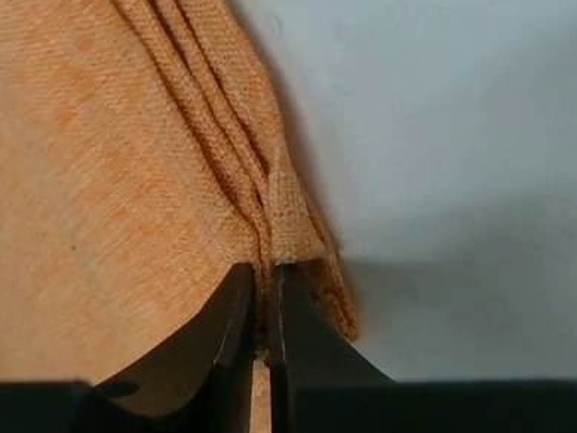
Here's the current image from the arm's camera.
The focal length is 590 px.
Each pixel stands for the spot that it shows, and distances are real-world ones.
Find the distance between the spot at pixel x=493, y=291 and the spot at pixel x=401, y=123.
Roughly 3.9 centimetres.
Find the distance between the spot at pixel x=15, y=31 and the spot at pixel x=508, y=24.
Roughly 18.6 centimetres.
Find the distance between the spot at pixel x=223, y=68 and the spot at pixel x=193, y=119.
Roughly 1.9 centimetres.
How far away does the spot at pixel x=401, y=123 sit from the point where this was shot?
Roughly 12.2 centimetres.
